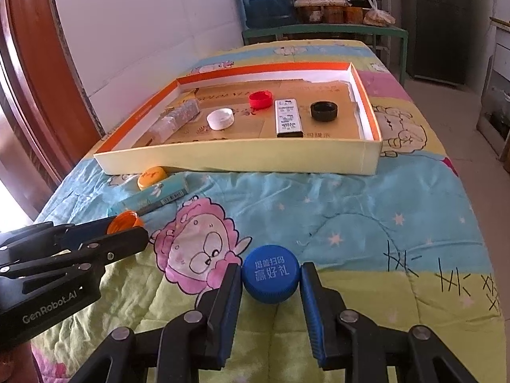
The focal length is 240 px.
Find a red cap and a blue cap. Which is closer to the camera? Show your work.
Red cap: at (260, 100), depth ≈ 27.7 cm
Blue cap: at (271, 272), depth ≈ 11.6 cm
Compare the depths: 11.6 < 27.7
Closer: blue cap
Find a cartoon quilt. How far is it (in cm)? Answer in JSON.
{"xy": [394, 238], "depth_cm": 14.6}
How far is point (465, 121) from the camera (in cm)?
116.9
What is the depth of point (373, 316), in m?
0.116
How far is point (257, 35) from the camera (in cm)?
97.8
